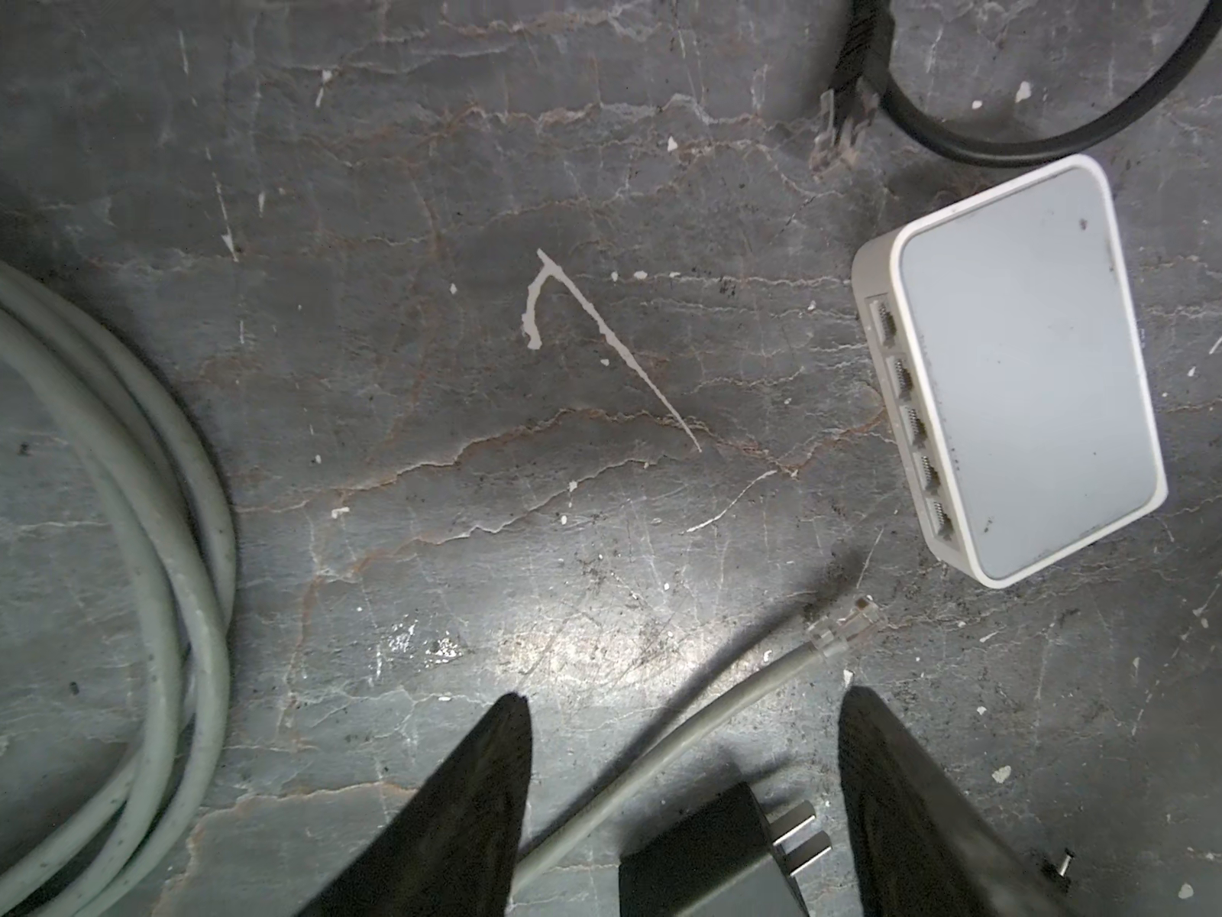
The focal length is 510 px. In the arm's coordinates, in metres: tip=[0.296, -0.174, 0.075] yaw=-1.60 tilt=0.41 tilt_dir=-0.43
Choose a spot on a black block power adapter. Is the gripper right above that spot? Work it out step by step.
Black block power adapter: pixel (699, 866)
Where the gripper would land: (643, 592)
Gap right in the picture: about 0.015 m
Gap up in the picture: about -0.076 m
Picture right, in the arm's axes = (cos(yaw), sin(yaw)) = (cos(-1.60), sin(-1.60)) = (-0.029, -1.000)
Picture up, in the arm's axes = (-sin(yaw), cos(yaw)) = (1.000, -0.029)
Move = gap right * picture right + gap up * picture up = 0.015 * (-0.029, -1.000) + (-0.076) * (1.000, -0.029) = (-0.076, -0.013) m
New position = tip + move = (0.296, -0.174) + (-0.076, -0.013) = (0.220, -0.187) m
Distance to move = sqrt((-0.076)^2 + (-0.013)^2) = 0.077 m
Lined up (within 0.02 m)? 0.077 >= 0.02, so no
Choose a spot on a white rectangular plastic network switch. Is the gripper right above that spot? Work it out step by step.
White rectangular plastic network switch: pixel (1018, 373)
Where the gripper would land: (643, 592)
Gap right in the picture: about 0.104 m
Gap up in the picture: about 0.063 m
Picture right, in the arm's axes = (cos(yaw), sin(yaw)) = (cos(-1.60), sin(-1.60)) = (-0.029, -1.000)
Picture up, in the arm's axes = (-sin(yaw), cos(yaw)) = (1.000, -0.029)
Move = gap right * picture right + gap up * picture up = 0.104 * (-0.029, -1.000) + 0.063 * (1.000, -0.029) = (0.060, -0.106) m
New position = tip + move = (0.296, -0.174) + (0.060, -0.106) = (0.356, -0.280) m
Distance to move = sqrt(0.060^2 + (-0.106)^2) = 0.122 m
Lined up (within 0.02 m)? 0.122 >= 0.02, so no
